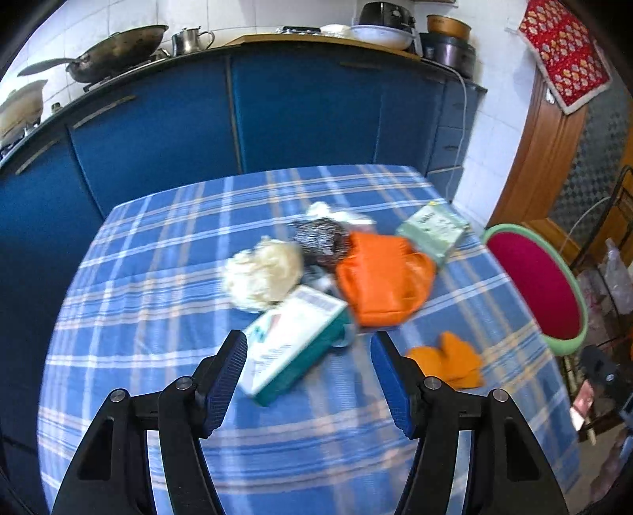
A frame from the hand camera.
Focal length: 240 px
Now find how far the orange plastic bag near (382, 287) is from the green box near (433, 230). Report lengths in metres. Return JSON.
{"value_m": 0.10}
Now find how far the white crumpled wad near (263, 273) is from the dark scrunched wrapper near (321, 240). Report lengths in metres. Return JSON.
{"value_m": 0.06}
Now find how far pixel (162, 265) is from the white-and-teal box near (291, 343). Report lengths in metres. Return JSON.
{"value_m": 0.18}
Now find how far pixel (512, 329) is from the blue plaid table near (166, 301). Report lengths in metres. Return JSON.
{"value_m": 0.34}
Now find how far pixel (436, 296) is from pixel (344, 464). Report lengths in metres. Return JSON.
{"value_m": 0.16}
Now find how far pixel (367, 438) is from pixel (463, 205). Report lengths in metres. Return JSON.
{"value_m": 1.52}
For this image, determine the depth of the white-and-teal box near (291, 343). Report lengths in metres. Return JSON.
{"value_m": 0.15}
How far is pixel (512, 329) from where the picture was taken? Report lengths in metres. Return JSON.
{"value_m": 0.17}
